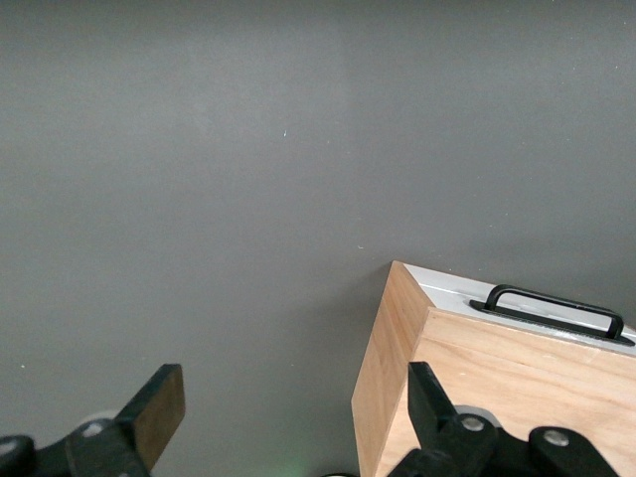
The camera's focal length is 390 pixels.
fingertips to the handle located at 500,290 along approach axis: 286 mm
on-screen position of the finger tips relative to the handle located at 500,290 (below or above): below
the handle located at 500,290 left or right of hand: right
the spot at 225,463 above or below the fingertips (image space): below
